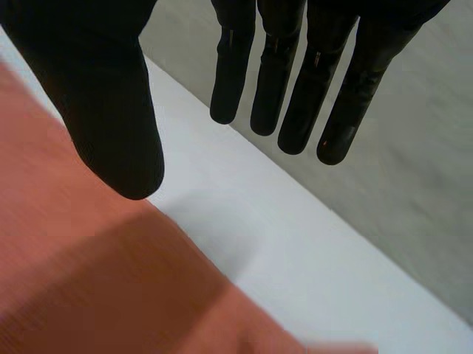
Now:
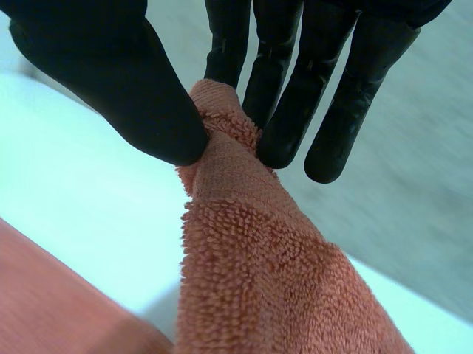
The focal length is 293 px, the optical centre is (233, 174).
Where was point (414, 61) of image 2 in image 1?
[456, 62]
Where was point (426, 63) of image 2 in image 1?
[467, 66]
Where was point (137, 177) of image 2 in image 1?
[174, 120]
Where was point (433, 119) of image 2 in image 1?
[457, 122]
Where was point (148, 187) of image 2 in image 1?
[184, 132]
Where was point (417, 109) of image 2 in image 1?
[445, 109]
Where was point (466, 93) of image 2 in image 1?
out of view
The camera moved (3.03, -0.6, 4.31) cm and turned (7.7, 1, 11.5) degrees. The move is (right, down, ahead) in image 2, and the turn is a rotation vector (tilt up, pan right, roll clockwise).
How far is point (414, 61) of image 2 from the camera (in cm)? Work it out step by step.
Match in image 1: (456, 62)
Lens distortion: small
Without the rotation = (456, 62) rotated by (-7.7, -1, -11.5) degrees = (416, 68)
Disparity in y = 68 - 61 = 7 px, too small to triangulate
Estimated depth ≈ 44.6 cm
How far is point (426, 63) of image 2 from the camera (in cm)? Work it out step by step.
Match in image 1: (467, 66)
Lens distortion: small
Without the rotation = (467, 66) rotated by (-7.7, -1, -11.5) degrees = (427, 69)
Disparity in y = 69 - 63 = 6 px, too small to triangulate
Estimated depth ≈ 44.1 cm
